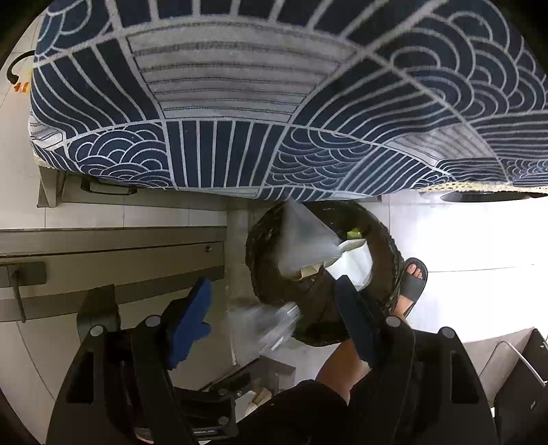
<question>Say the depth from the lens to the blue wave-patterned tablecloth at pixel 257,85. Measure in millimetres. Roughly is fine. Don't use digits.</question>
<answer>seventy-four millimetres</answer>
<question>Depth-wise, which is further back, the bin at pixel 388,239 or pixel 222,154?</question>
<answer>the bin at pixel 388,239</answer>
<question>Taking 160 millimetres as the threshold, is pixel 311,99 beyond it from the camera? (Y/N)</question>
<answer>N</answer>
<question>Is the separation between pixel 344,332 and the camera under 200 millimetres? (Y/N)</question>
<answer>N</answer>
